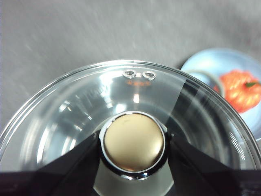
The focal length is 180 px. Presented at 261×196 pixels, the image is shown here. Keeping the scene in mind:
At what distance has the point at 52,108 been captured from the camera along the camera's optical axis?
0.534ft

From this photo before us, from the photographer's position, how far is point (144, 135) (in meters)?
0.107

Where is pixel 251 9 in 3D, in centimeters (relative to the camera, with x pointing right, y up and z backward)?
(31.4, 23.7, -49.2)

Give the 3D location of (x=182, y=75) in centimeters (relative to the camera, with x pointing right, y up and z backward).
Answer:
(4.7, 2.2, -17.8)

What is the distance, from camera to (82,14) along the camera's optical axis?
1.574 ft

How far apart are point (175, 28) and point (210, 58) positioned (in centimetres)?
11.8

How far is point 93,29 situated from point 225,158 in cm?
41.5

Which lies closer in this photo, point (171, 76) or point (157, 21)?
point (171, 76)

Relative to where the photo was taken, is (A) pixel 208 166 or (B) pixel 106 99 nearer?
(A) pixel 208 166

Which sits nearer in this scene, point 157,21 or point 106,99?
point 106,99

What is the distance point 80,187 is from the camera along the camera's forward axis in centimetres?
8.9

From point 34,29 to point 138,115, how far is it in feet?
1.505

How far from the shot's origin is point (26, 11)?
48.4 cm

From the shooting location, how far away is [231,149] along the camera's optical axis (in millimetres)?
154

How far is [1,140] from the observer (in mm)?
137

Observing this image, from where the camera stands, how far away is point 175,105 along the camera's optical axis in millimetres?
182

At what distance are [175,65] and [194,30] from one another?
4.58 inches
